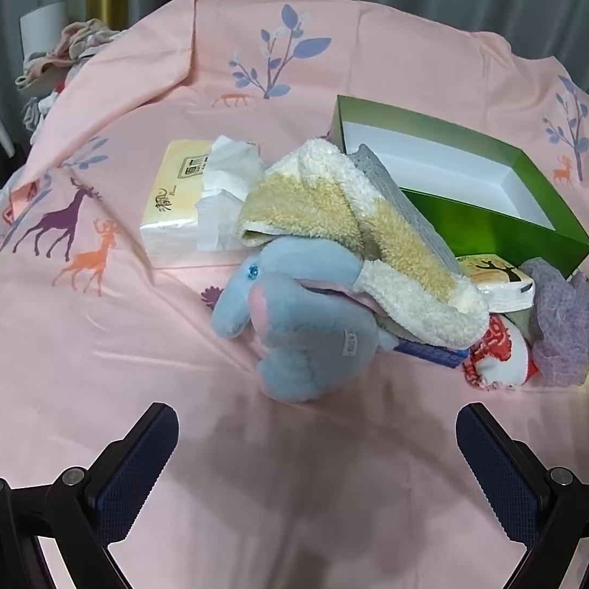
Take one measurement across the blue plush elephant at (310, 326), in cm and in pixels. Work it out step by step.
Actual size ≈ 8.1 cm
Edge pixels: (257, 253), (348, 379)
Size in pixels = sqrt((348 - 257)^2 + (379 - 253)^2) = 155 px
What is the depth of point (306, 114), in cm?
42.5
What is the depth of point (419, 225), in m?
0.181
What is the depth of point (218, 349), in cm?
21.2
